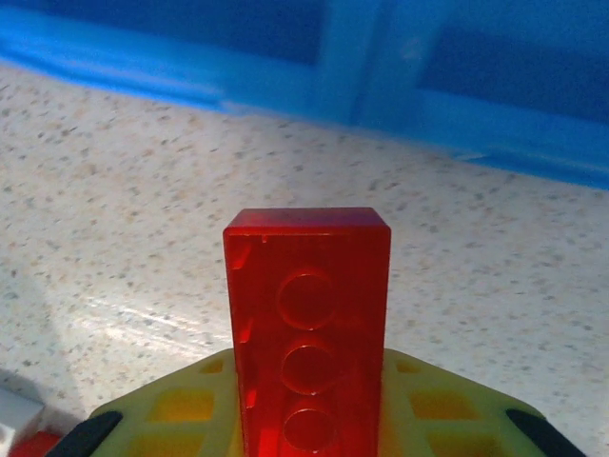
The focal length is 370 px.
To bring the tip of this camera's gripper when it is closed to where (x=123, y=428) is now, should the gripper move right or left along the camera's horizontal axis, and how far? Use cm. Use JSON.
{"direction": "left", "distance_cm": 3.0}

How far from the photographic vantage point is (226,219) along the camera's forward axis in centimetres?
17.5

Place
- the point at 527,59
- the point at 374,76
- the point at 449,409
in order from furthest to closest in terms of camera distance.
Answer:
1. the point at 527,59
2. the point at 374,76
3. the point at 449,409

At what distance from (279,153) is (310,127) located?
18mm

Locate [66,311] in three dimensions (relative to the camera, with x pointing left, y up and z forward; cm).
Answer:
(12.1, -4.0, 18.6)

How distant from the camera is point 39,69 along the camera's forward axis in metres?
0.13

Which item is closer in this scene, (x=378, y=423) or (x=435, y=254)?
(x=378, y=423)

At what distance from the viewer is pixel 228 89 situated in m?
0.11

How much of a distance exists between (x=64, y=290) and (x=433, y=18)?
197 millimetres

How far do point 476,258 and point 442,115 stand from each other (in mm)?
87

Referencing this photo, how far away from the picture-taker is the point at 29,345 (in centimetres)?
19.0

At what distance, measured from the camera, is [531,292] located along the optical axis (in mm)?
173

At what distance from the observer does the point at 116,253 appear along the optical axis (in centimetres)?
18.0

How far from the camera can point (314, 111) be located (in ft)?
0.36

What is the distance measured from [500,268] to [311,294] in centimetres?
13.3

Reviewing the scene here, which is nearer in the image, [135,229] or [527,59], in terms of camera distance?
[527,59]

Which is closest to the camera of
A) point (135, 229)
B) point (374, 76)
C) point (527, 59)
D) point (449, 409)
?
point (449, 409)

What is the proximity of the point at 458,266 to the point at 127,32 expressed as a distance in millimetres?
159

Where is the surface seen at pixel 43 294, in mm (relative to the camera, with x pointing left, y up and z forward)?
(132, -31, 185)

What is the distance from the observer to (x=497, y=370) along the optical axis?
18.0 cm

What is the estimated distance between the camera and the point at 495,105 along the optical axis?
0.354ft

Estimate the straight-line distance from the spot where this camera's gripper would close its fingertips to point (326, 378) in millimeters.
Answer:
17

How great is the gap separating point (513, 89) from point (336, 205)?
89 mm

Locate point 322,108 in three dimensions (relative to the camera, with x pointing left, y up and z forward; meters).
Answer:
(-0.005, 0.036, 0.108)

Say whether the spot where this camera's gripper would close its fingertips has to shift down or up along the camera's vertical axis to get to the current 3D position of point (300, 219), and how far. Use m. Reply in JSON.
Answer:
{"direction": "up", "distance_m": 0.037}

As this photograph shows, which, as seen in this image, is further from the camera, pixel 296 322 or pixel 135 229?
pixel 135 229

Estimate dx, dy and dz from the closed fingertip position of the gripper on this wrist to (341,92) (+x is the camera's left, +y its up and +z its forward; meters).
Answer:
(-0.008, 0.072, 0.007)
